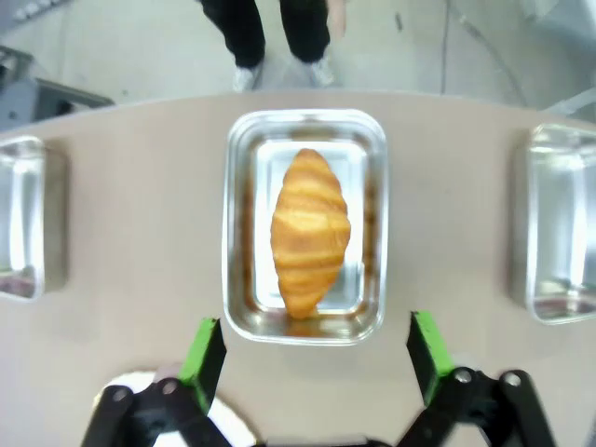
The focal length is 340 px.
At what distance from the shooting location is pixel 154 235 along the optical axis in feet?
1.059

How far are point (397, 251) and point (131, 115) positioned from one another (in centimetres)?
31.0

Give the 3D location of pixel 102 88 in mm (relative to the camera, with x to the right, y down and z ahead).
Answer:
(-911, -660, 1284)

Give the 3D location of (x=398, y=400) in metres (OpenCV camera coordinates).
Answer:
(0.104, 0.177, 0.309)

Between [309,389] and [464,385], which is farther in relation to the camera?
[309,389]

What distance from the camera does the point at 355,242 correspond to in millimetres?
306

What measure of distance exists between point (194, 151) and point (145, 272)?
13.5 centimetres

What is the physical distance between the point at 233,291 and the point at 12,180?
1.162 feet

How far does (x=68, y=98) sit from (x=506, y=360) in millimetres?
1437

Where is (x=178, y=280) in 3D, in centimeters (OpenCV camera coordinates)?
(-12.1, 5.1, 32.2)

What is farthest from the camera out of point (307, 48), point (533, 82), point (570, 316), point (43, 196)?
point (533, 82)

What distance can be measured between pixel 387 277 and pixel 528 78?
1.402m

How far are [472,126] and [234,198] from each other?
0.241 meters

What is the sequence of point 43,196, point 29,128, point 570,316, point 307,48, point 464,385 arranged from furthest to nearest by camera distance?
point 307,48
point 29,128
point 43,196
point 570,316
point 464,385

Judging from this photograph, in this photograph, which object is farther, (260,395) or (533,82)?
(533,82)

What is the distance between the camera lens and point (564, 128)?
0.786ft

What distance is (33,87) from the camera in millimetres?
817

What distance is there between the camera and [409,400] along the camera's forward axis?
0.308m

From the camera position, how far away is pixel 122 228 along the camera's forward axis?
0.326 metres

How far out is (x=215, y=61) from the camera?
1238 millimetres

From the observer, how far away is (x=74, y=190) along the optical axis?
33.0 centimetres

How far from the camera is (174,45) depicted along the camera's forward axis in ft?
4.101
